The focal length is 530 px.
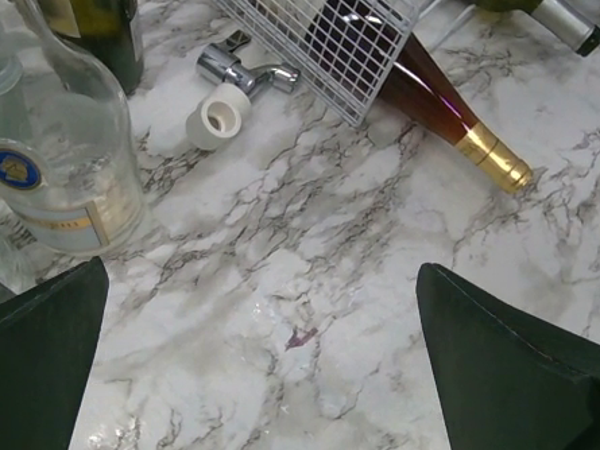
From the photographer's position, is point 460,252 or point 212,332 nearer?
point 212,332

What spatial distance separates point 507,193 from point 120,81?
34.9cm

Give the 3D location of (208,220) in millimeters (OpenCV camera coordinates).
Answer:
(-73, -4, 419)

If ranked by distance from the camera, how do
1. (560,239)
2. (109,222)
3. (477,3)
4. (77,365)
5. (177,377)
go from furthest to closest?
1. (477,3)
2. (560,239)
3. (177,377)
4. (109,222)
5. (77,365)

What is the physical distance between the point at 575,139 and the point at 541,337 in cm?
49.3

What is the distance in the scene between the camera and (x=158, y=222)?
1.345 feet

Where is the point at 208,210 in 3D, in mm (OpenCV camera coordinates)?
(-74, -12, 422)

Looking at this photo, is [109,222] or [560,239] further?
[560,239]

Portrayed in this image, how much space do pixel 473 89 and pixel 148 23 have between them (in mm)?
318

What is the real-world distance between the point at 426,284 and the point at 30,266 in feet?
1.081

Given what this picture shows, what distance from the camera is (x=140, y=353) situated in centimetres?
37.3

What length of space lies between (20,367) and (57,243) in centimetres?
27.5

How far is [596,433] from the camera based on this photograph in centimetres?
6.6

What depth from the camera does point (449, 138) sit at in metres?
0.447

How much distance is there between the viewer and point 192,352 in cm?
38.0

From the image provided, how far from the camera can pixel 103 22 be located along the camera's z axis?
1.175 feet

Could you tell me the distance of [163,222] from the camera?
0.411 m

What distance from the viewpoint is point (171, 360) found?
37.5cm

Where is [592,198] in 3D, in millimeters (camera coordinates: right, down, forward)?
(272, -25, 495)

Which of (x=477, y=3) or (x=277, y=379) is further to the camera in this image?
(x=477, y=3)

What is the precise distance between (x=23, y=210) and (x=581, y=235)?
0.449m

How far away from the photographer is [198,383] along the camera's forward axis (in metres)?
0.373

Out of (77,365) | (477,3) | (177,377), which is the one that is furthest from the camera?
(477,3)
